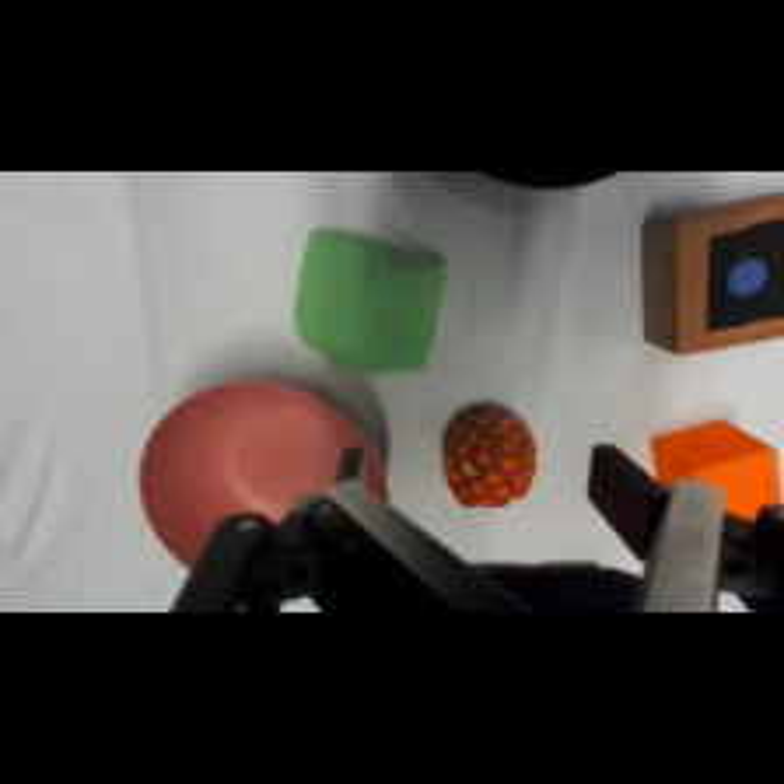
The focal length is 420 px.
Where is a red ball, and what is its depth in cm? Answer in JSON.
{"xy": [488, 456], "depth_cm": 29.9}
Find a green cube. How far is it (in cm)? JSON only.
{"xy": [365, 299], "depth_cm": 26.9}
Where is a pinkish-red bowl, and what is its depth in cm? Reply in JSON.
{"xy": [250, 470], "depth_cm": 35.9}
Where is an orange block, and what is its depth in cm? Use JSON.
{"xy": [719, 467], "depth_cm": 29.7}
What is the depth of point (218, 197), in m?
0.29
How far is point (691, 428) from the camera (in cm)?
33.9
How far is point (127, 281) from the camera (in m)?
0.31
